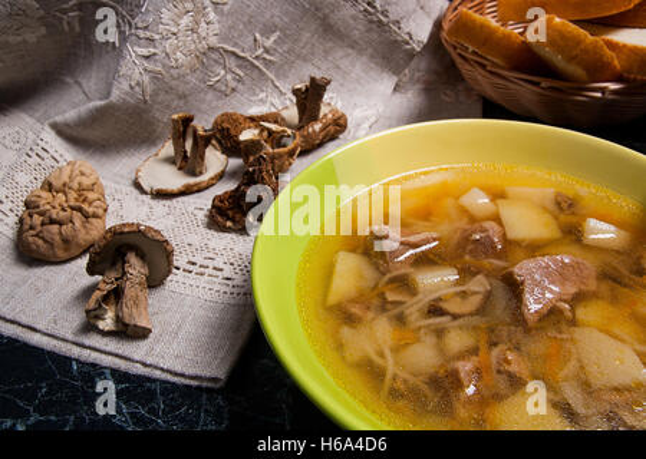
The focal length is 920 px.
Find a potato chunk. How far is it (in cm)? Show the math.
Pixel: (521, 416)
Edge pixels: (487, 412), (570, 426)
Apparent size = √((570 - 487)² + (426 - 412)²) = 84 px
Actual size ≈ 3.2 cm
Depth = focal length · actual size / apparent size = 920 · 3.2 / 84 = 35.0 cm
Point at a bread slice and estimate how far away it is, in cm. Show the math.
Pixel: (494, 42)
Edge pixels: (452, 20), (544, 69)
Apparent size = √((544 - 452)² + (69 - 20)²) = 104 px
Actual size ≈ 5.7 cm
Depth = focal length · actual size / apparent size = 920 · 5.7 / 104 = 50.4 cm
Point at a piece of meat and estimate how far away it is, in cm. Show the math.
Pixel: (550, 283)
Edge pixels: (521, 291), (595, 270)
Apparent size = √((595 - 521)² + (291 - 270)²) = 77 px
Actual size ≈ 3.2 cm
Depth = focal length · actual size / apparent size = 920 · 3.2 / 77 = 38.2 cm
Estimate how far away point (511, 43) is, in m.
0.501
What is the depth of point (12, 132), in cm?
50.5
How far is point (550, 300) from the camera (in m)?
0.379
